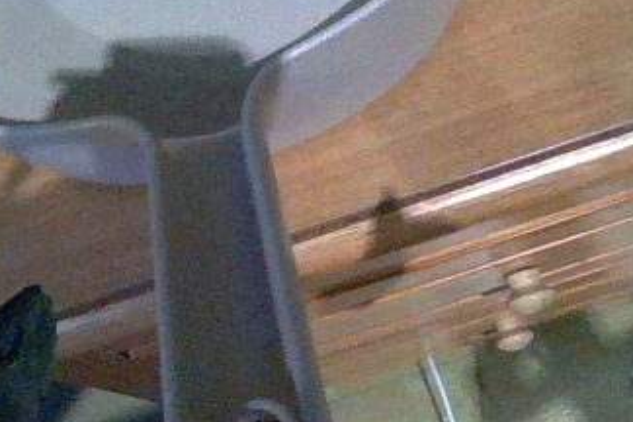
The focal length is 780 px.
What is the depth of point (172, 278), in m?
0.167
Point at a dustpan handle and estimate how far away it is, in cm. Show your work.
Position in the image: (241, 376)
Opposite edges: (163, 379), (315, 368)
Span in pixels = sqrt((315 - 163)**2 + (379 - 368)**2) = 152 px
True span ~ 3.0 cm
Distance from the camera = focal length * true span / span in pixels = 780 * 3.0 / 152 = 15.4 cm
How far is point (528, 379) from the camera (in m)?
0.692
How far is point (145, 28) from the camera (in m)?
0.299
